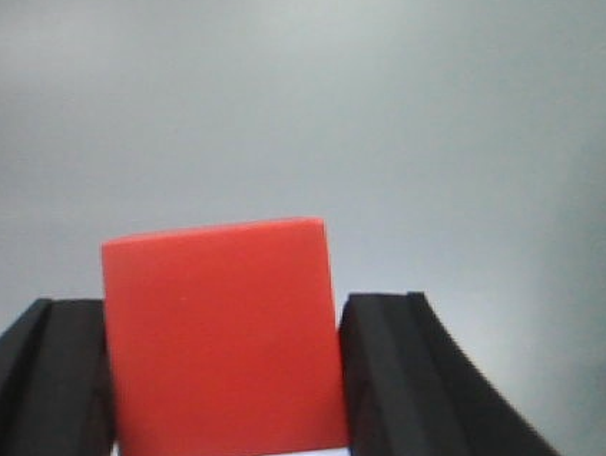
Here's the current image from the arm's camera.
larger camera distance pixel [135, 168] or the red block near [221, 347]: pixel [135, 168]
range the red block near [221, 347] to pixel [135, 168] (inches): 46.4
distance camera to pixel [463, 357] (inches): 4.0
pixel [63, 69] depth estimate (inches): 52.0
pixel [484, 334] depth from viewpoint (inches): 47.1
range to pixel [121, 266] (inches): 4.2
